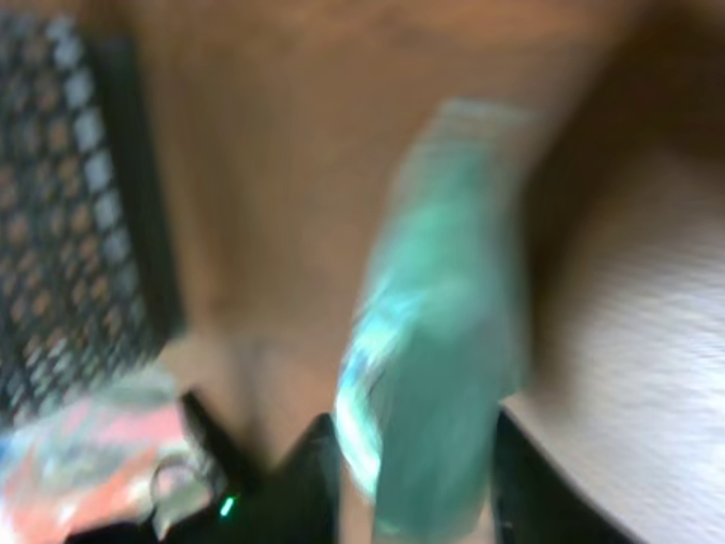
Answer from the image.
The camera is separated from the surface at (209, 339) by 50.3 centimetres.
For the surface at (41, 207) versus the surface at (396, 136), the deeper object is the surface at (41, 207).
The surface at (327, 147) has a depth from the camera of 23.4 centimetres.
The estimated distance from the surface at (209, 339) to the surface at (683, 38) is 47.4 centimetres.
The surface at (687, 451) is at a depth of 12.6 centimetres.
